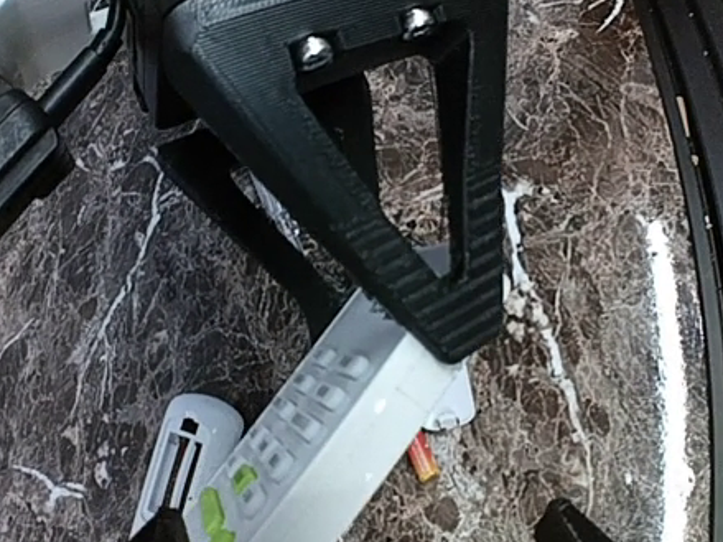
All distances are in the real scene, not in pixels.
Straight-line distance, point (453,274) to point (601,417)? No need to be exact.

Roughly 18 cm.

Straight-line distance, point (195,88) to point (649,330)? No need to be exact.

Roughly 25 cm.

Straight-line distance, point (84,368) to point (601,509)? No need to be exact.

Roughly 31 cm.

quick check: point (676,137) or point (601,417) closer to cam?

Point (601,417).

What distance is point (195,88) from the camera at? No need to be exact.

Roughly 8 cm.

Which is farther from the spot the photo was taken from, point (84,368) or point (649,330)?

Point (84,368).

